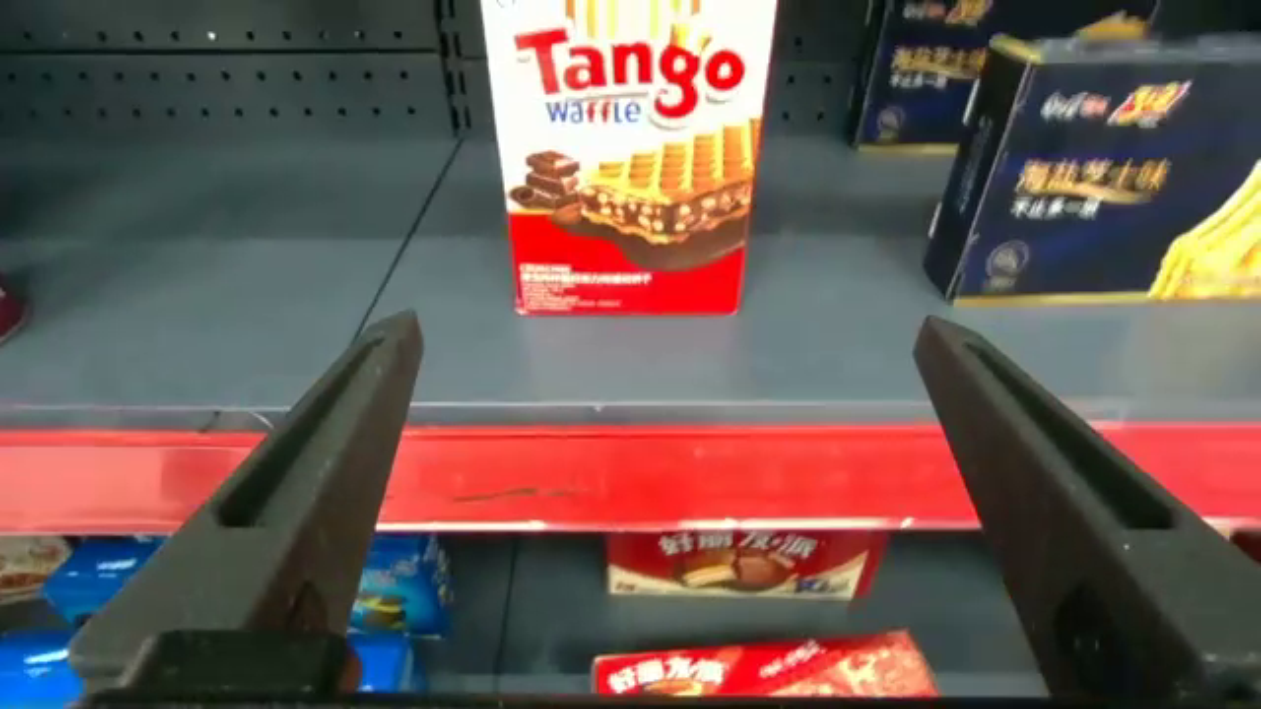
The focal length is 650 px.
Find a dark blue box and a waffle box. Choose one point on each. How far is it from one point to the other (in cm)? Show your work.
Dark blue box: at (1084, 178), depth ≈ 27.4 cm
Waffle box: at (631, 158), depth ≈ 26.5 cm
Difference across the image ≈ 19.4 cm
Depth difference = 27.4 - 26.5 = 0.9 cm
Straight-line distance = √(difference across the image² + depth difference²) = √(19.4² + 0.9²) = 19.4 cm
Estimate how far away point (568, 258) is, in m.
0.291
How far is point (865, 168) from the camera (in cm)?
44.9
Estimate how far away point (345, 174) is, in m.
0.422
